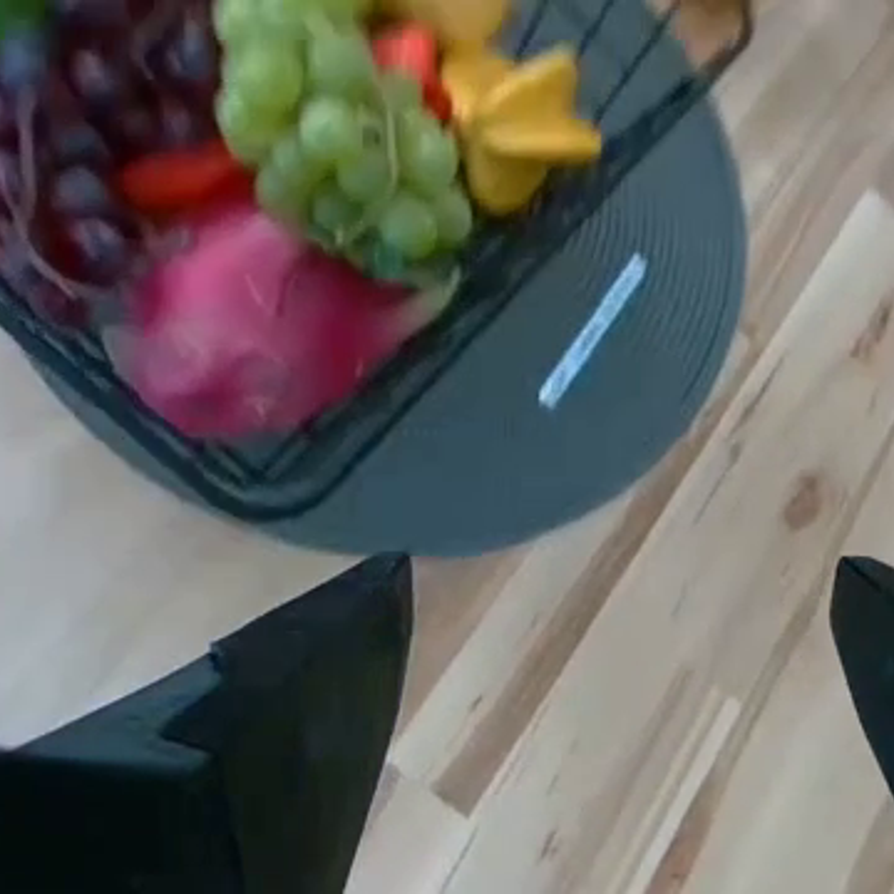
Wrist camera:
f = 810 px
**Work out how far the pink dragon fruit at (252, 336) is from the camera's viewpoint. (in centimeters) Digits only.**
27.0

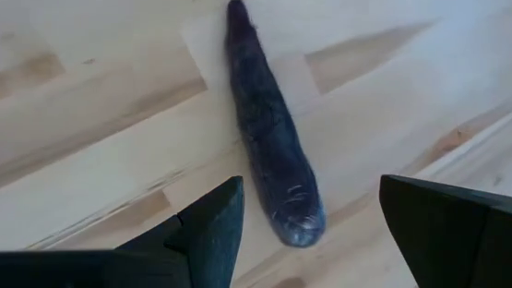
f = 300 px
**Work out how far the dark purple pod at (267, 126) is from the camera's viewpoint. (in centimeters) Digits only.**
18.0

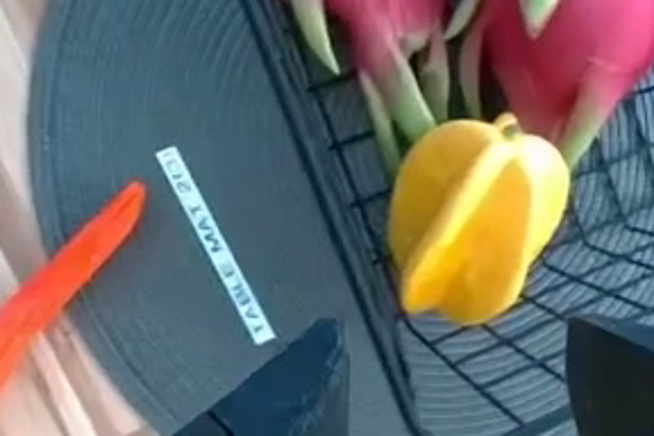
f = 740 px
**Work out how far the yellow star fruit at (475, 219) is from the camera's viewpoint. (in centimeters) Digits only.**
28.8

